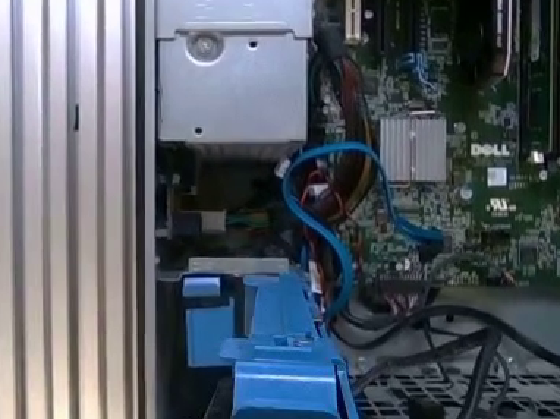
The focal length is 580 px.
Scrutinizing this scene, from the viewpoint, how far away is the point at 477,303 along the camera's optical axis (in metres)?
0.417

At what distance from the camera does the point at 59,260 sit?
0.396 meters

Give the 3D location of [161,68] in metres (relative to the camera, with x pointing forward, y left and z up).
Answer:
(0.240, 0.049, 0.059)

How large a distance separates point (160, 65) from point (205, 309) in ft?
0.349

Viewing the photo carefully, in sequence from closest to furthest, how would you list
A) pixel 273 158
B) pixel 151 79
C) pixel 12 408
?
1. pixel 151 79
2. pixel 273 158
3. pixel 12 408

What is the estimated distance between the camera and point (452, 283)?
1.322 feet

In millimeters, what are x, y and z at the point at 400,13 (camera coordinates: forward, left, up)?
(394, -79, 129)

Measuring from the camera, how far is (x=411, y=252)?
40.1cm

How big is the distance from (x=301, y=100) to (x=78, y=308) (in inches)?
9.55

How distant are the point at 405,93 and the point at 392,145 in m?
0.037

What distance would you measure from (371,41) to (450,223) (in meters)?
0.132

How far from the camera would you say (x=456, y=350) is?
1.298ft

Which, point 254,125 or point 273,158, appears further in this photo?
point 273,158

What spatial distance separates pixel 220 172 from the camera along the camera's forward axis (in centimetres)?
38.0

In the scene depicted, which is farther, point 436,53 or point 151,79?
point 436,53

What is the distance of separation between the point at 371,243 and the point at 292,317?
0.212 meters

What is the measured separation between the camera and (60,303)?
39.6cm

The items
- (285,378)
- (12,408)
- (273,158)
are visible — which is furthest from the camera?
(12,408)

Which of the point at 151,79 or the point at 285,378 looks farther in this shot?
the point at 151,79

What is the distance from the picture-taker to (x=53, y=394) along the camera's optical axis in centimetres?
39.5

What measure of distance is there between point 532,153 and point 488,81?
7.0cm

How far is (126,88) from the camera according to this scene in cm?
40.1

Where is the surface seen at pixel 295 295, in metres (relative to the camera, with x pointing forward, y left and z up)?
(0.219, -0.006, -0.032)
